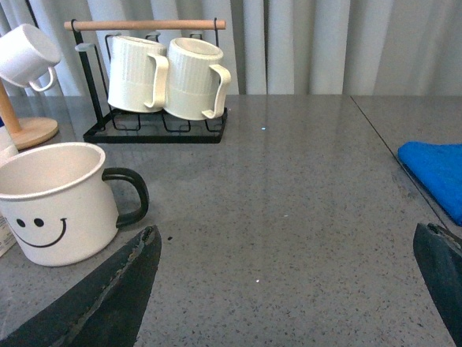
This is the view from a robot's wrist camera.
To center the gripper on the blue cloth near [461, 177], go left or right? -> Right
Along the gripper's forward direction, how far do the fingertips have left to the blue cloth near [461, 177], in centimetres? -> Around 24.1 cm
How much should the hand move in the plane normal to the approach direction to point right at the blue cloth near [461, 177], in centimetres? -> Right by 24.4 cm, down by 13.6 cm
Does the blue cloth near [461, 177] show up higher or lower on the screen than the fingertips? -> Higher
